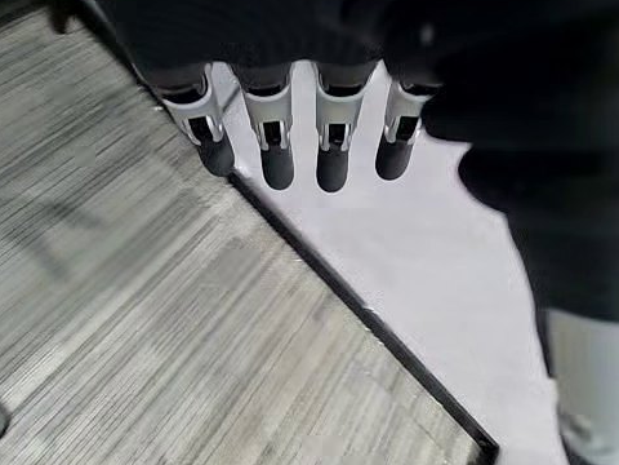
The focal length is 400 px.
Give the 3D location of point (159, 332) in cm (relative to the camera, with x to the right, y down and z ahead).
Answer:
(-22.6, 15.1, 60.1)

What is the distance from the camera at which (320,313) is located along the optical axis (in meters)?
0.74

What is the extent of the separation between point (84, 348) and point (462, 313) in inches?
22.50

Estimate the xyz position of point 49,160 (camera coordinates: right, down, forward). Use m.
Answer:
(-0.372, -0.102, 0.586)

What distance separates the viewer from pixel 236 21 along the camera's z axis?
0.250 ft

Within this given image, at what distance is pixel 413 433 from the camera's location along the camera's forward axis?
81.8 cm

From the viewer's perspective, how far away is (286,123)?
6.80 inches

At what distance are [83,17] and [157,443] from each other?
666mm

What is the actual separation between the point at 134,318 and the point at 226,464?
26.6 centimetres

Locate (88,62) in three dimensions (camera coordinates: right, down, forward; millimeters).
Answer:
(-344, -263, 644)

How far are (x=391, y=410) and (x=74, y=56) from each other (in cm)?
83.5

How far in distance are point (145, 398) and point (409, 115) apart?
1.923ft

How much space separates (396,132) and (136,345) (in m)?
0.56

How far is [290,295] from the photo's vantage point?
71.8 centimetres

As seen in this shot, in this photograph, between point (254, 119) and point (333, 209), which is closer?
point (254, 119)

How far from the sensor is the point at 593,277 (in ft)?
0.17

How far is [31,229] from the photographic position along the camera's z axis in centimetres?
55.6

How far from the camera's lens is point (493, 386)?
732mm

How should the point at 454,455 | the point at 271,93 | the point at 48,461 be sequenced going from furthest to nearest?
the point at 454,455
the point at 48,461
the point at 271,93

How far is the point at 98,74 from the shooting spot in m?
0.65

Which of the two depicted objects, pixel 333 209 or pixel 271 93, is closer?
pixel 271 93

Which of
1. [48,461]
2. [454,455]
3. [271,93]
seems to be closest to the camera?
[271,93]

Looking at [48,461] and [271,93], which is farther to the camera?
[48,461]
